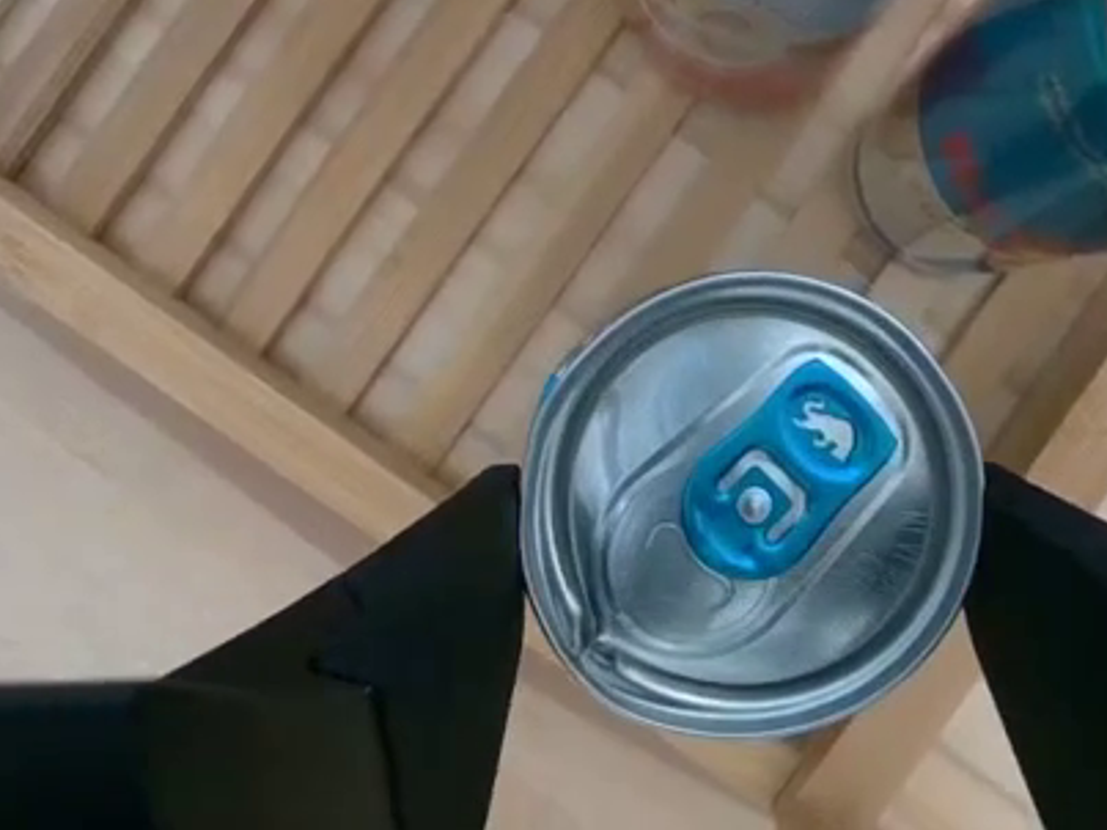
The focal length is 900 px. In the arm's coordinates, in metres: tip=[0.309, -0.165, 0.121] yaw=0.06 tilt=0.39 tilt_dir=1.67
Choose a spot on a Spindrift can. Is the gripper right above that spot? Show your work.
Spindrift can: at (751, 468)
Going straight down, the gripper lands at: (754, 499)
Error right in the picture: about -0.002 m
Error up in the picture: about 0.006 m
Picture right, in the arm's axes = (cos(yaw), sin(yaw)) = (cos(0.06), sin(0.06)) = (0.998, 0.060)
Picture up, in the arm's axes = (-sin(yaw), cos(yaw)) = (-0.060, 0.998)
Move = error right * picture right + error up * picture up = -0.002 * (0.998, 0.060) + 0.006 * (-0.060, 0.998) = (-0.002, 0.006) m
New position = tip + move = (0.309, -0.165) + (-0.002, 0.006) = (0.307, -0.159) m
Length of the move = sqrt((-0.002)^2 + 0.006^2) = 0.006 m
Lined up (within 0.02 m)? 0.006 < 0.02, so yes
